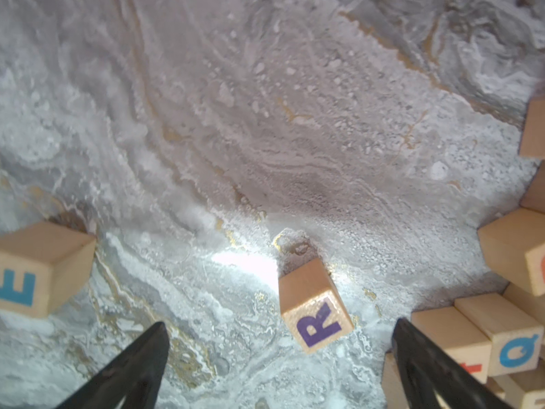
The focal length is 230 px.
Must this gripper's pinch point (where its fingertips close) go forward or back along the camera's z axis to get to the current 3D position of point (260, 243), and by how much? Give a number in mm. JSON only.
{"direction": "forward", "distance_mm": 42}

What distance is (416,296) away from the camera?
15.0cm

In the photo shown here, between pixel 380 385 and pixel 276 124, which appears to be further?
pixel 380 385

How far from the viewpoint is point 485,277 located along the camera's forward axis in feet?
0.48

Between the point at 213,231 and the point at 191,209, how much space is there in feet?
0.06

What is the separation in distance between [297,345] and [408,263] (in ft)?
0.29

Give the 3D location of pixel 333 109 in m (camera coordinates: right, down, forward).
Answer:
(0.033, -0.047, 0.119)

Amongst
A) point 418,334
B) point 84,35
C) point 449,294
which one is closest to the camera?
point 418,334

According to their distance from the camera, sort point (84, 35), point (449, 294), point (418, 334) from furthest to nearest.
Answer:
point (449, 294)
point (84, 35)
point (418, 334)

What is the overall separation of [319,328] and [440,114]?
126 millimetres

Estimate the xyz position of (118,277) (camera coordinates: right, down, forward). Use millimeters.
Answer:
(-92, 41, 141)

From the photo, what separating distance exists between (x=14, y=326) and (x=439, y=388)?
0.733 ft

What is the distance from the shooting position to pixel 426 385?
7.9 centimetres

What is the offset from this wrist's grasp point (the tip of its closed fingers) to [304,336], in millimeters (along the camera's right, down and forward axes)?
(13, 16, 25)

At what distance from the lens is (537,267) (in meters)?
0.11

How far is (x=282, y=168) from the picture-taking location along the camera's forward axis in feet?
0.41

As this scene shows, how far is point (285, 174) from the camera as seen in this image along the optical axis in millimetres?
128

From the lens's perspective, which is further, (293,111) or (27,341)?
(27,341)

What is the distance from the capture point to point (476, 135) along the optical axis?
124 mm

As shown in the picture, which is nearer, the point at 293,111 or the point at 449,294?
the point at 293,111

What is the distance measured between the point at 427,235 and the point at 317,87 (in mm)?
107

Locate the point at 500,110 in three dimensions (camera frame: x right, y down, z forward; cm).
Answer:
(12.7, -4.9, 12.1)

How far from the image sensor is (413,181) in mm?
130

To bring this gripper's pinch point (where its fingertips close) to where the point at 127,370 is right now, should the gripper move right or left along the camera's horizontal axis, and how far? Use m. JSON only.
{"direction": "left", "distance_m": 0.049}

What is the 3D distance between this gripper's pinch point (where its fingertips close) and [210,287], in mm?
64

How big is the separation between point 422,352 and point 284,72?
0.404 ft

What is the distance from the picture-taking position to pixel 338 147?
0.12 metres
